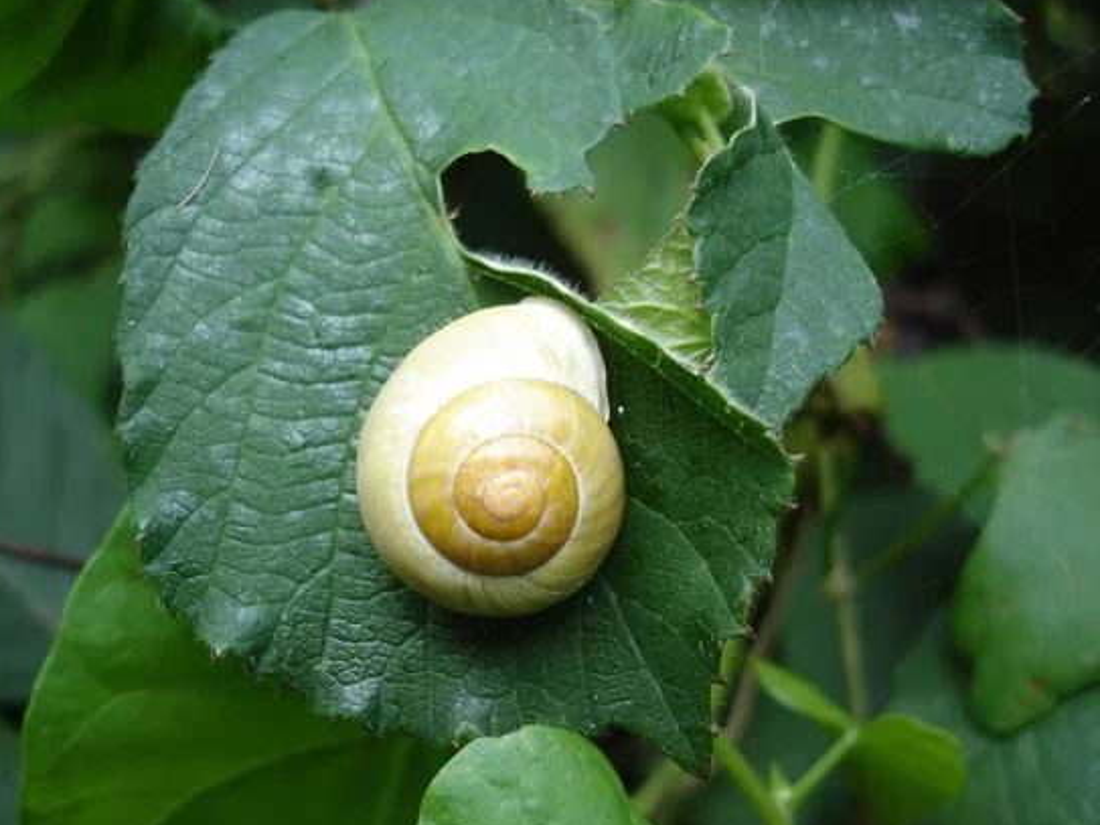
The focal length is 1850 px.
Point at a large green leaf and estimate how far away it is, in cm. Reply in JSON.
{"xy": [339, 309], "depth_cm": 12.8}
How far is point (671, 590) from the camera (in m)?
0.12
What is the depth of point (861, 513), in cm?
18.8
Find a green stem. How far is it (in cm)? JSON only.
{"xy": [841, 584], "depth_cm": 17.0}
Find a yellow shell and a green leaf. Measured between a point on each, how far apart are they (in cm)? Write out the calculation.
Yellow shell: at (495, 461), depth ~ 12.5 cm
Green leaf: at (776, 274), depth ~ 12.6 cm
Gap in the image plane ~ 2.3 cm
Depth gap = 12.6 - 12.5 = 0.1 cm
Distance = sqrt(gap in the image plane**2 + depth gap**2) = sqrt(2.3**2 + 0.1**2) = 2.3 cm
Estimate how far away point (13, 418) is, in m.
0.19
